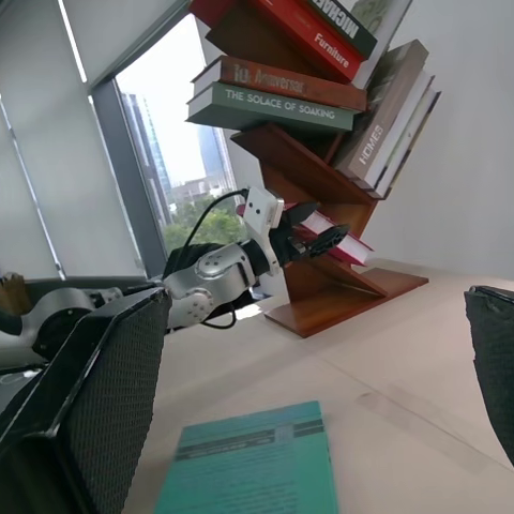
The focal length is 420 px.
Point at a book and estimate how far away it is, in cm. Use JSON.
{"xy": [227, 70], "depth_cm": 55.6}
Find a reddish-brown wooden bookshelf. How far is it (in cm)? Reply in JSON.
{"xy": [291, 176], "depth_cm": 79.5}
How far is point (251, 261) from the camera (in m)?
0.514
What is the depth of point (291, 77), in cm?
59.5
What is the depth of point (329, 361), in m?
0.586
